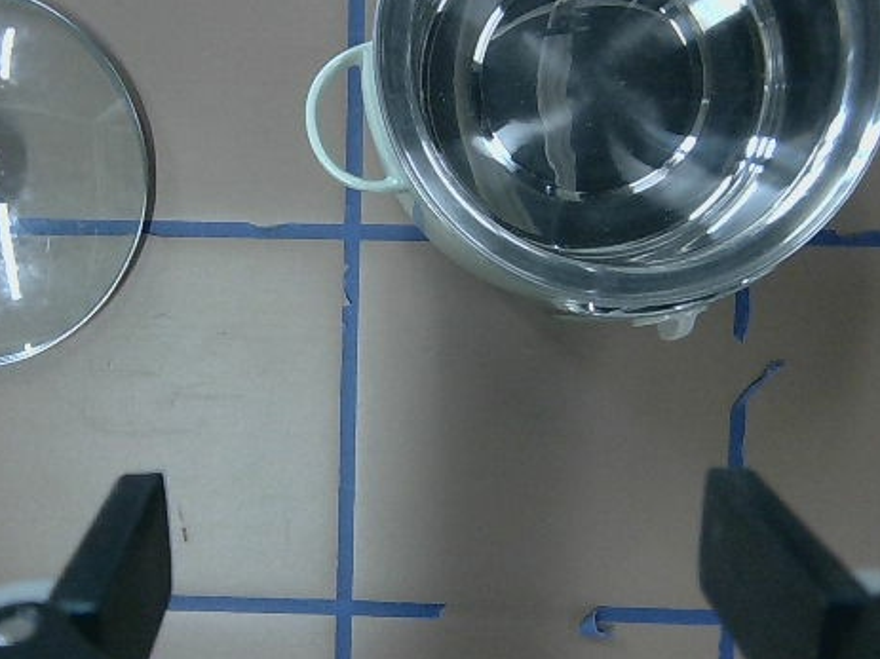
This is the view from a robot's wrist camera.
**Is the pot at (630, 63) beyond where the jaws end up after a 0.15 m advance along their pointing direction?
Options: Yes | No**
Yes

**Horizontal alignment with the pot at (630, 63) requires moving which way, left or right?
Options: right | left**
right

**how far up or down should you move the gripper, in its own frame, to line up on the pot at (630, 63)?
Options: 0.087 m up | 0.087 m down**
0.087 m up

